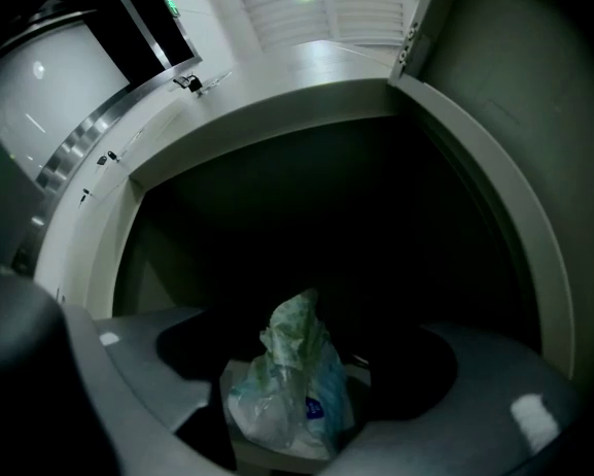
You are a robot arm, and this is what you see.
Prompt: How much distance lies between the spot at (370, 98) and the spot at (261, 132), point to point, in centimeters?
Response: 7.1 cm.

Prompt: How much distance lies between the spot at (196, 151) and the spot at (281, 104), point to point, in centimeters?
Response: 7.0 cm.

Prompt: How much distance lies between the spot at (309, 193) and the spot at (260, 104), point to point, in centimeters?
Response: 8.7 cm.

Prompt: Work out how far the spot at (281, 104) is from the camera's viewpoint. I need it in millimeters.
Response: 74 mm.

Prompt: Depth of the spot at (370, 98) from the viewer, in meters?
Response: 0.067 m.

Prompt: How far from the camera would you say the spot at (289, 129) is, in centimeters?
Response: 8.5 cm.

